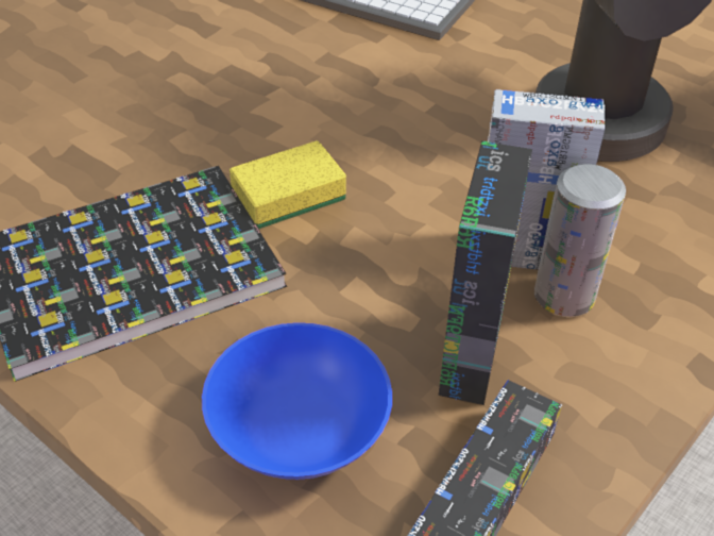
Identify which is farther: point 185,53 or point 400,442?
point 185,53

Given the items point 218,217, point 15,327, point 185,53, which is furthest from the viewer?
point 185,53

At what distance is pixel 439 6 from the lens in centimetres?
117.8

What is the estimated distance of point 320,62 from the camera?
44.07 inches

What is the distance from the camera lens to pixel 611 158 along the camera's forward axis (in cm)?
98.8

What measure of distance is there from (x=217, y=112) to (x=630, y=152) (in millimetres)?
439

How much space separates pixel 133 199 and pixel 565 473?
0.473 meters

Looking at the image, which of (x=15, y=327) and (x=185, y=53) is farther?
(x=185, y=53)

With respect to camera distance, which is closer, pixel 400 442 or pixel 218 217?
pixel 400 442

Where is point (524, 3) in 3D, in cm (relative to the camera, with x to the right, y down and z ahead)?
(21.0, -33.1, 121.5)

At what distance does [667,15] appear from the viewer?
0.890m

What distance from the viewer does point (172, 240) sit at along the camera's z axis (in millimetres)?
881

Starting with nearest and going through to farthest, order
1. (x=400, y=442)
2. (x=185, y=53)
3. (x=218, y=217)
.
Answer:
1. (x=400, y=442)
2. (x=218, y=217)
3. (x=185, y=53)

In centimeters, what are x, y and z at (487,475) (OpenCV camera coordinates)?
(9.2, 14.7, 68.5)

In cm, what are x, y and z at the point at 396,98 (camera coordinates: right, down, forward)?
(4.4, -18.9, 107.0)

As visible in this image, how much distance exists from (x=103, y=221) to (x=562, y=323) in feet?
1.414

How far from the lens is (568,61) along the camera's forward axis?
3.691ft

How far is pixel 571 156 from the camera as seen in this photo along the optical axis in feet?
2.589

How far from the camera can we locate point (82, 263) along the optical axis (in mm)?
859

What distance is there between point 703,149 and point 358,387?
48.7 cm

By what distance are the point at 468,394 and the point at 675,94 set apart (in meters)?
0.502

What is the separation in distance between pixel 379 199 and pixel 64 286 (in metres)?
0.314

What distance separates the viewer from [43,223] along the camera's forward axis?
89.4 centimetres
